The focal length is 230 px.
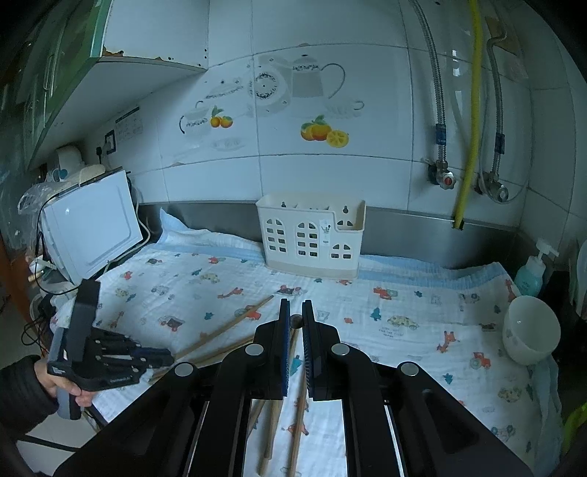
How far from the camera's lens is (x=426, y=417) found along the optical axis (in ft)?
0.14

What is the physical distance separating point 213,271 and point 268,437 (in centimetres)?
35.9

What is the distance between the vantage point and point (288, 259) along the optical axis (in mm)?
441

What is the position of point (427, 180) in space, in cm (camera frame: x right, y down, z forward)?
(27.9, -14.3, 39.2)

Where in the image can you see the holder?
[312,234]

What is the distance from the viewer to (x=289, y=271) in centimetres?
45.4

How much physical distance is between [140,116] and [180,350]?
0.68m

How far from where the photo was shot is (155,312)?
14.01 inches

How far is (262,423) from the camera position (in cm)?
19.7

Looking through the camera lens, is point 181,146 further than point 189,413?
Yes

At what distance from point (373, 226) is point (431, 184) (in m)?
0.16

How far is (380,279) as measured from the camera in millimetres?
417

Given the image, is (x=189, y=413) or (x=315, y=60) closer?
(x=189, y=413)

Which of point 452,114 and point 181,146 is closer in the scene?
point 452,114

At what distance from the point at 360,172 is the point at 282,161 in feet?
0.56

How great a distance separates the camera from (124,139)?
21.89 inches

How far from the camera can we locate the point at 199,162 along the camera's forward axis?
0.53 m

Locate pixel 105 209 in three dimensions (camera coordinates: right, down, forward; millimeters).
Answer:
(-535, -114, 476)
